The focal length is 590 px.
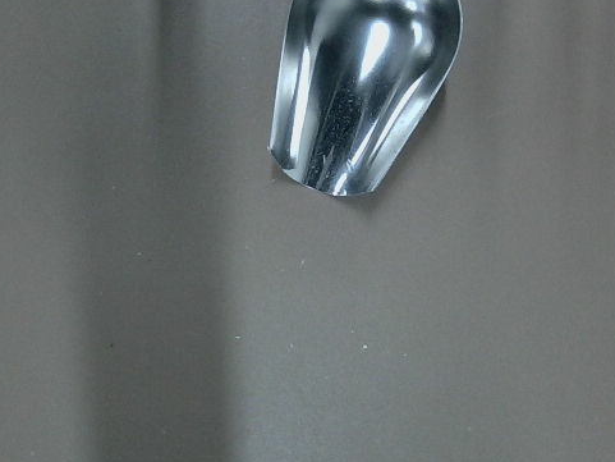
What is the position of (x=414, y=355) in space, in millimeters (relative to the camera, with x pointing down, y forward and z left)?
(81, 385, -70)

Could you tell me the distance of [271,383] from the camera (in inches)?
15.19

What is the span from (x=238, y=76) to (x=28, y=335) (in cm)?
21.1

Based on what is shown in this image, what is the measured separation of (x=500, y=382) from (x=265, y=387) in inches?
6.05

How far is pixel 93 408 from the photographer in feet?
1.266

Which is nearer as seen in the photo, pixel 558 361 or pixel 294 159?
pixel 294 159

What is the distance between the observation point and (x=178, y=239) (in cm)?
37.8

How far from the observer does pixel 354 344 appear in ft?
1.261

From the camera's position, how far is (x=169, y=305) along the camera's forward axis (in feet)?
1.252

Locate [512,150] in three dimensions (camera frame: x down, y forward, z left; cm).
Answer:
(-5.2, 37.5, -13.2)

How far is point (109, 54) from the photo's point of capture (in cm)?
36.9

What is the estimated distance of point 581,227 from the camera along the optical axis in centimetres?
37.9

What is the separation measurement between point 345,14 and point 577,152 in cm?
17.4

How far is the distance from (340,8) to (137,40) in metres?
0.130

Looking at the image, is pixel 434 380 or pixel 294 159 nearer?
pixel 294 159

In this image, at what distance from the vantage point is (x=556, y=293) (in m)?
0.383

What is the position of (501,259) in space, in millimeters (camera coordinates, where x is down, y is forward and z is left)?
(18, 381, -126)

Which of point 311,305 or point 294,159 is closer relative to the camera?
point 294,159

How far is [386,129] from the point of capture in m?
0.351

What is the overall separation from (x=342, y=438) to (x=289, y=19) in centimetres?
26.4

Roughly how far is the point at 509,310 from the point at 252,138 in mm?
200
